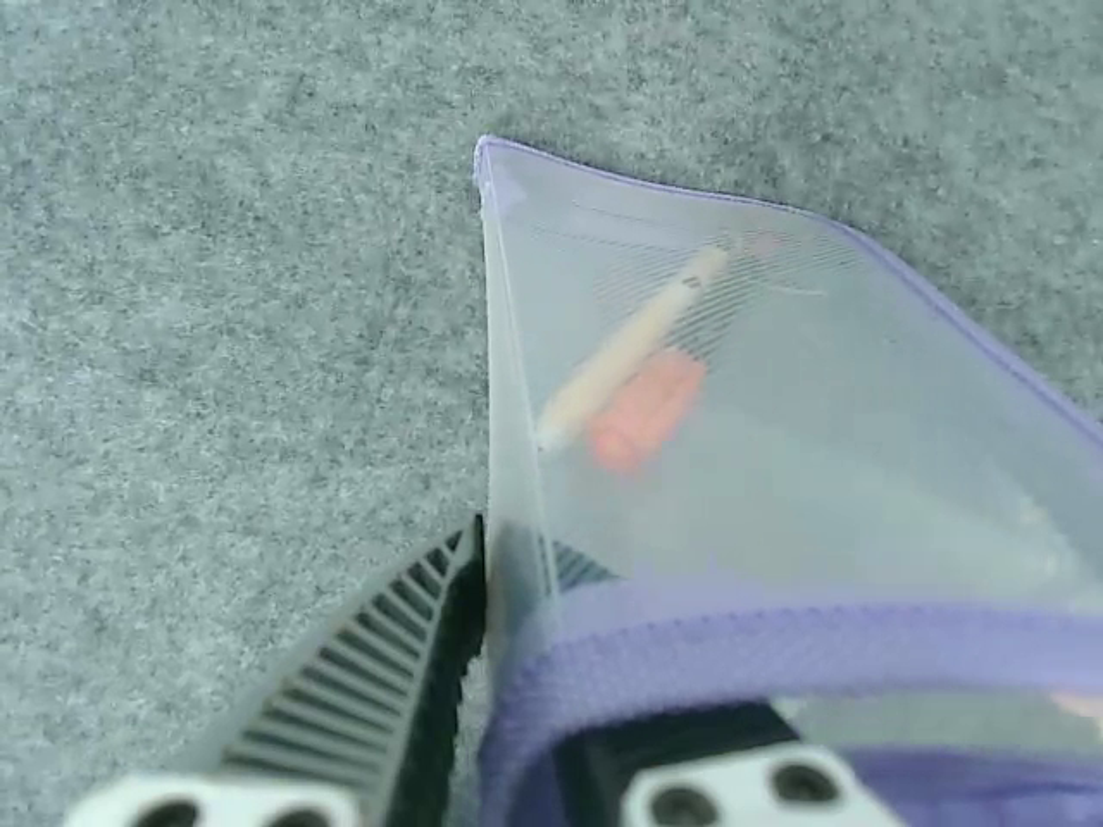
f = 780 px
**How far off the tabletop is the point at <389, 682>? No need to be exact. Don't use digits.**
seven inches

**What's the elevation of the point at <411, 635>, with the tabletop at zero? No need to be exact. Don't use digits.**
six inches

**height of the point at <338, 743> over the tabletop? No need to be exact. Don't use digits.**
seven inches

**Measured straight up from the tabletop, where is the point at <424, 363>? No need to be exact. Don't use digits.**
zero inches

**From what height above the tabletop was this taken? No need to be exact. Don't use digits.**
ten inches

